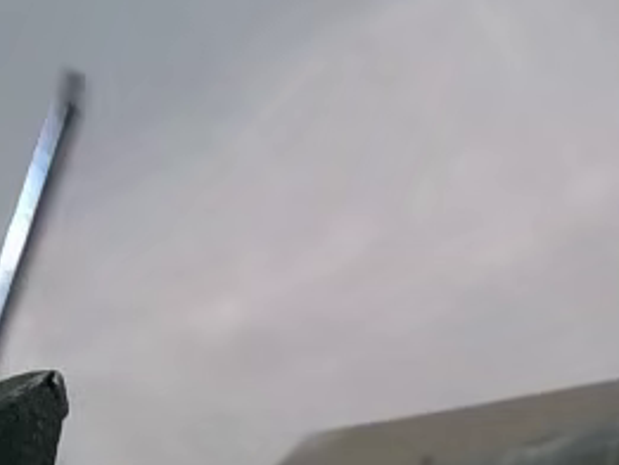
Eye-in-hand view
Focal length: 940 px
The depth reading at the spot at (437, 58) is 847 mm.
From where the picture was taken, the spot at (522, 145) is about 848 mm away.
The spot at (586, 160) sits 824 mm from the camera.
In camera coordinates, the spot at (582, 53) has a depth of 788 mm.
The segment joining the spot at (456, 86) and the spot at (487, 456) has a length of 361 mm.
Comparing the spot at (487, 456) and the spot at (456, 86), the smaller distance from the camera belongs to the spot at (487, 456).
